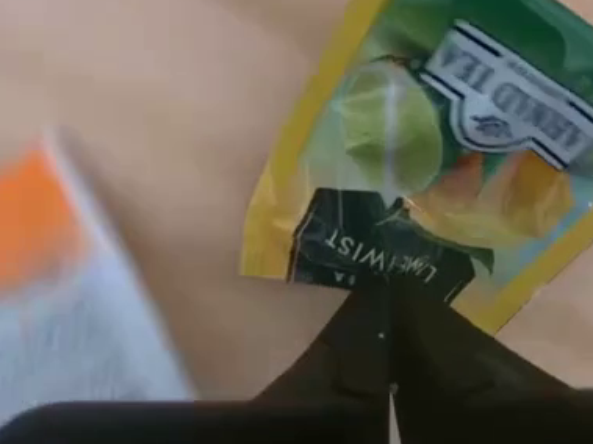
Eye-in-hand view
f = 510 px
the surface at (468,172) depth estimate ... 3.4 inches
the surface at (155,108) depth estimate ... 4.1 inches
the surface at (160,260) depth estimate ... 4.3 inches
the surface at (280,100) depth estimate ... 4.0 inches
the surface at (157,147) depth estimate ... 4.1 inches
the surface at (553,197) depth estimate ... 3.4 inches
